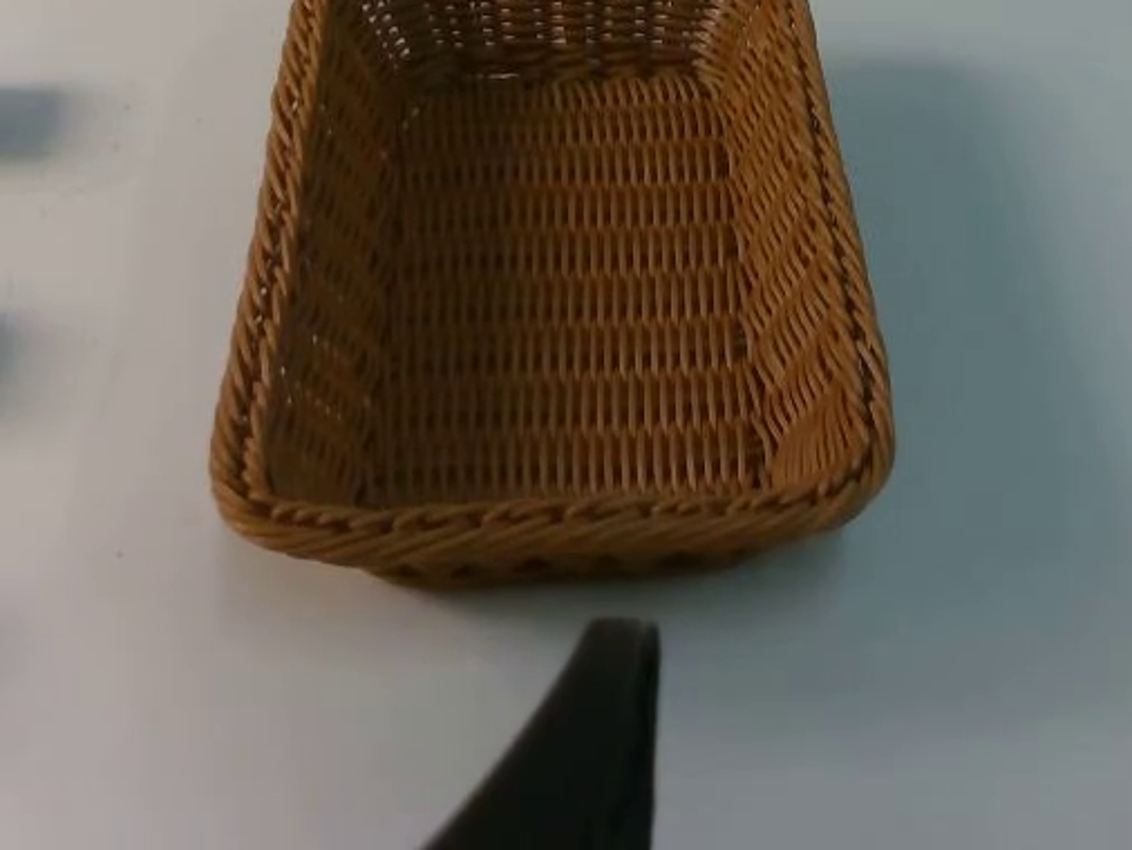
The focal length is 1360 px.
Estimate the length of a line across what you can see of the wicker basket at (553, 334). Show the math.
True size ~ 19.2 cm
Edges: (251, 253), (860, 253)
Apparent size = 860 - 251 = 609 px
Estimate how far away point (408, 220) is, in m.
0.530
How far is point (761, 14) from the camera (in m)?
0.536
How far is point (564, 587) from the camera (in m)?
0.434
